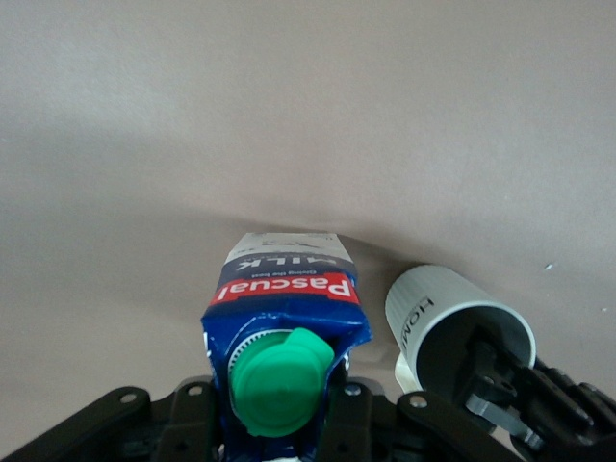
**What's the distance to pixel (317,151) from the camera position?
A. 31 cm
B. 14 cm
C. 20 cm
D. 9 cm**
A.

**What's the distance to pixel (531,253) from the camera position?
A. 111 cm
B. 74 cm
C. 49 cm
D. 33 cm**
D.

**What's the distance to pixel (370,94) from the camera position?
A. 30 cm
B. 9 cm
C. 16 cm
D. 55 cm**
A.

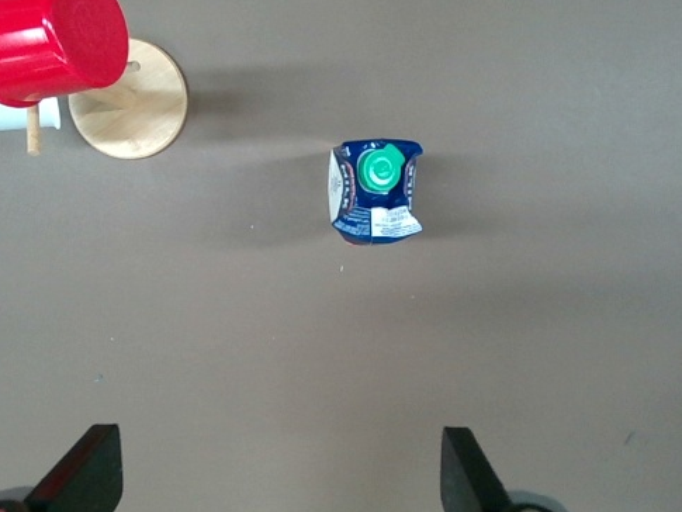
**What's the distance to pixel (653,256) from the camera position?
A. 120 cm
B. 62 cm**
B.

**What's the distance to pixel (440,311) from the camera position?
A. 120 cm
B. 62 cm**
B.

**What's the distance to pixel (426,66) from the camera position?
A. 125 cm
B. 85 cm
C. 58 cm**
C.

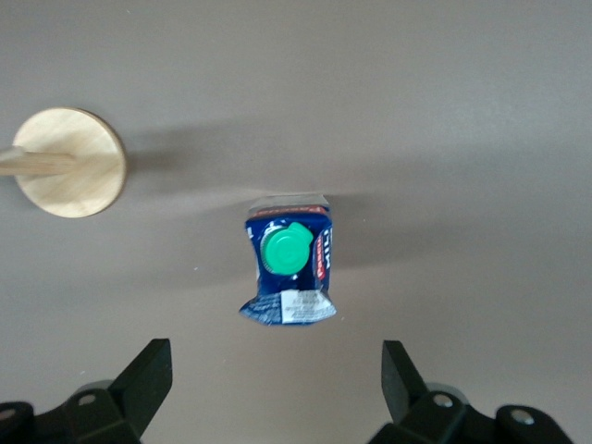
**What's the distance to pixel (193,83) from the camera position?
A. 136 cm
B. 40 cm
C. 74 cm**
B.

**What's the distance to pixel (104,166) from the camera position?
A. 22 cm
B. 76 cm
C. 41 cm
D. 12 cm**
C.

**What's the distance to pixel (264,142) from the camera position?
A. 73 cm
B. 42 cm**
B.

